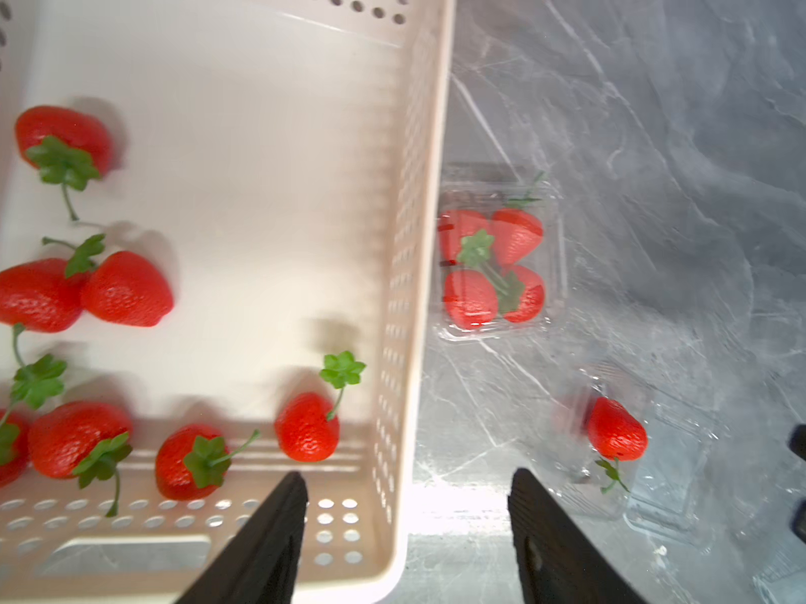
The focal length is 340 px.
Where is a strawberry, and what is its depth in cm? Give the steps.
Position in the image: (194, 456)
Opposite edges: (171, 434), (224, 473)
Size in the image = √((224 − 171)² + (473 − 434)²) = 66 px
Actual size ≈ 3.7 cm
Depth = focal length × actual size / size in the image = 340 × 3.7 / 66 = 19.1 cm
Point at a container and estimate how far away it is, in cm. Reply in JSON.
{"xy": [513, 300], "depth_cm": 23.7}
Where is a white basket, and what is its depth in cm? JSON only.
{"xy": [271, 107], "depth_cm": 24.0}
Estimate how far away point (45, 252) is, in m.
0.204
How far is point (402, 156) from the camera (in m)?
0.261
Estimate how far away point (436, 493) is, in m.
0.249
